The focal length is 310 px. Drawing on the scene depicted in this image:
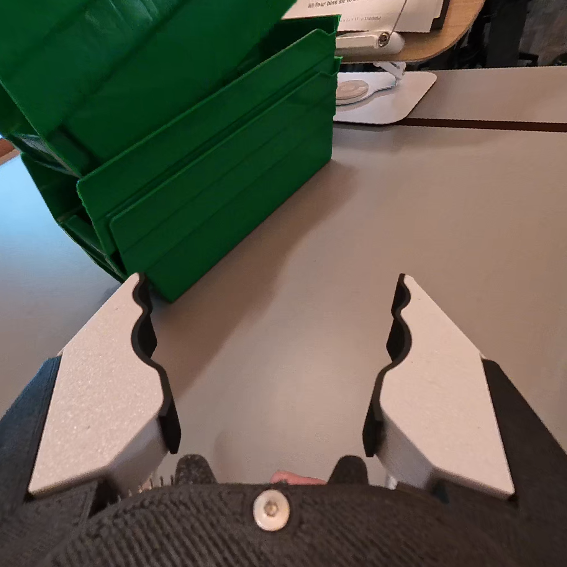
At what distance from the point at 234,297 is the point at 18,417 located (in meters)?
0.21

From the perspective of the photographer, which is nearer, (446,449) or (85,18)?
(446,449)

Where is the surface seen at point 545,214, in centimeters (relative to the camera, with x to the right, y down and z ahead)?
(22.2, -5.7, 27.4)

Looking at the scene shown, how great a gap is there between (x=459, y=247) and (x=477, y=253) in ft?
0.05

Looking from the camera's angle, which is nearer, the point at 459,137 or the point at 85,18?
the point at 85,18

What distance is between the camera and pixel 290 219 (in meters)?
0.33

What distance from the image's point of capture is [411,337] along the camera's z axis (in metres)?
0.09

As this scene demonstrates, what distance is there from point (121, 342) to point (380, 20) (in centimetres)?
39.0

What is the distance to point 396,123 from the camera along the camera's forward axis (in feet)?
1.39

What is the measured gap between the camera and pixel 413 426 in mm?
67

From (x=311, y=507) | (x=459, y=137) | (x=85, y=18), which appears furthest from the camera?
(x=459, y=137)

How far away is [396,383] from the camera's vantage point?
0.08 metres

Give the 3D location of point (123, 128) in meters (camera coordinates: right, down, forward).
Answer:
(-0.095, -0.091, 0.183)

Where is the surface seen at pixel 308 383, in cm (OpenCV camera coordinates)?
(1.7, 7.0, 21.1)

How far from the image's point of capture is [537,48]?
6.884 feet

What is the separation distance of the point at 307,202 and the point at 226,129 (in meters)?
0.13

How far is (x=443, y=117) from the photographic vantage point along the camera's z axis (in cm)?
41.1

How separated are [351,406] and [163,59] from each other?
9.56 inches

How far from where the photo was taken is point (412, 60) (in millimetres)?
337

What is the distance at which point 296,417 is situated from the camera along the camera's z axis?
0.20 meters

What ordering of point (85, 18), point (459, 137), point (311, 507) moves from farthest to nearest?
point (459, 137)
point (85, 18)
point (311, 507)

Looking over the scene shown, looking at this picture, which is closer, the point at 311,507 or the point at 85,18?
the point at 311,507

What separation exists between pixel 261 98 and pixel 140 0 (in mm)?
108
